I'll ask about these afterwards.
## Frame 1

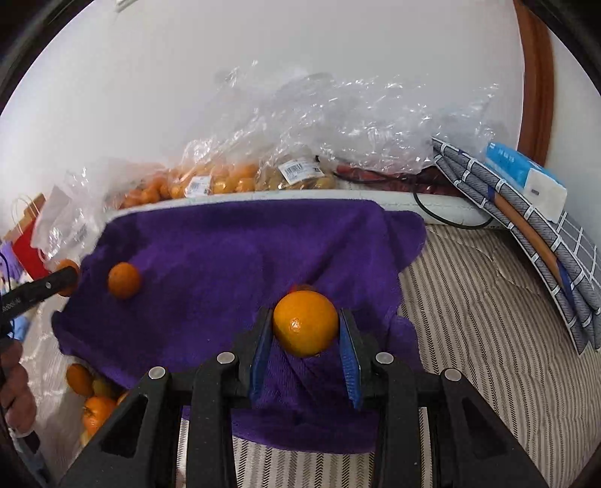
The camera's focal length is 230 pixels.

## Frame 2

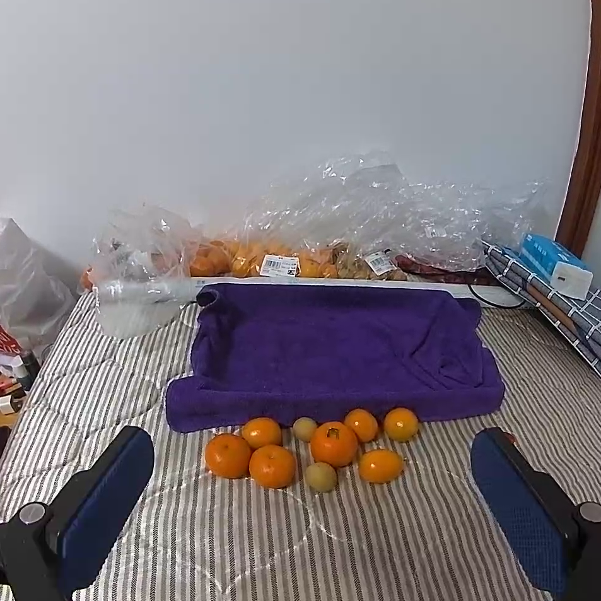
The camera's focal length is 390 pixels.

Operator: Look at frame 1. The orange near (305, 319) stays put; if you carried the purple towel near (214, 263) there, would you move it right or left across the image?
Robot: Right.
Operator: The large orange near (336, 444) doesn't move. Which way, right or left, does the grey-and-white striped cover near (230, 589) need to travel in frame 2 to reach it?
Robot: Right.
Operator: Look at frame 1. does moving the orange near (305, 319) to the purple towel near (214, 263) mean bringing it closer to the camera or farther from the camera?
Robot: Farther.
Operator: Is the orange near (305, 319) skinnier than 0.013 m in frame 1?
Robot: No.
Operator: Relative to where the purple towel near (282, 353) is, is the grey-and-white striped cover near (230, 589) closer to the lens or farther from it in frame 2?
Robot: Closer.
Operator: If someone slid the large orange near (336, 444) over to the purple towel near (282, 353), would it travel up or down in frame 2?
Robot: Up.
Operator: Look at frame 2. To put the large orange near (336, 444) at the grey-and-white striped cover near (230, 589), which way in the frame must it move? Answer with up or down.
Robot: Down.
